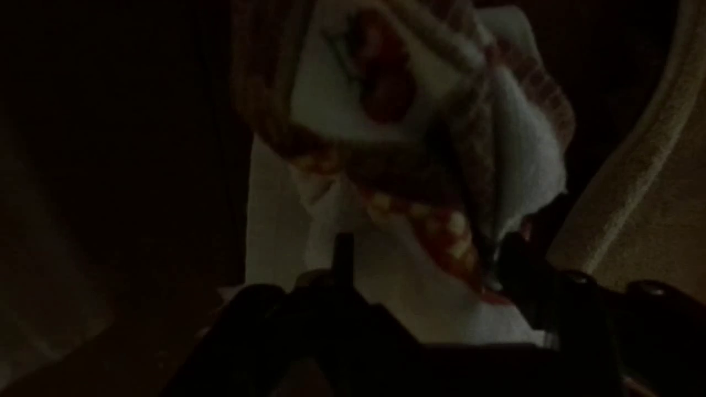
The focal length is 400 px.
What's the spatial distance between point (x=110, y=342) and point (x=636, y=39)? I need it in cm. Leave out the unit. 34.2
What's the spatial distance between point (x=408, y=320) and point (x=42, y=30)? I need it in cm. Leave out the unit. 17.7
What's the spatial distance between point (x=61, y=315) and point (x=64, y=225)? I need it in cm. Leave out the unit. 6.8
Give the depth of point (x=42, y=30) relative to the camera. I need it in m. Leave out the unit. 0.144
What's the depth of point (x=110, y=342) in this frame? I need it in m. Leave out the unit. 0.257
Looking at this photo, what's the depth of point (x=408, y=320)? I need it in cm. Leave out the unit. 17.2
